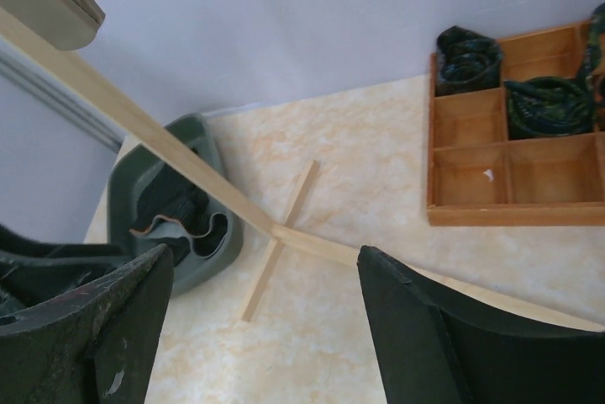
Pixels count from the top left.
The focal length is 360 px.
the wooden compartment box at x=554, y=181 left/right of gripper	right
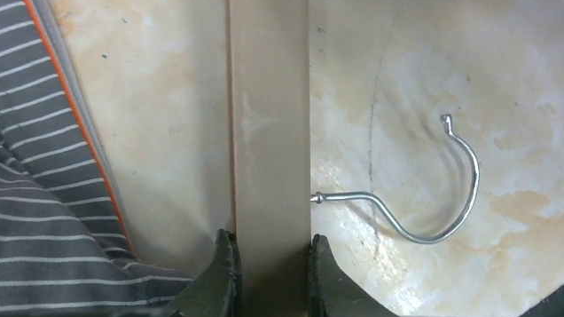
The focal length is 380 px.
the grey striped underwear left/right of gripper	left
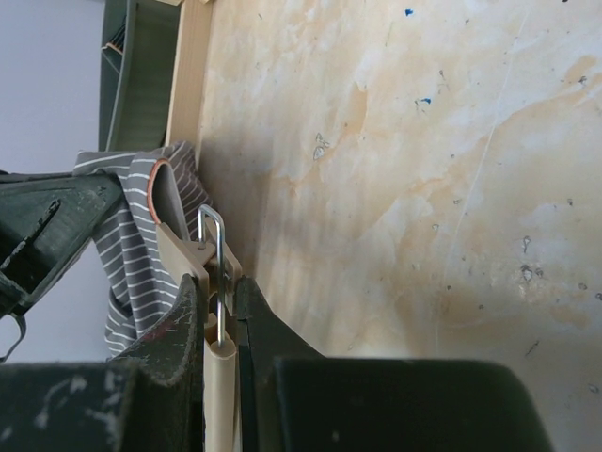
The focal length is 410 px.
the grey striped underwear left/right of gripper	left
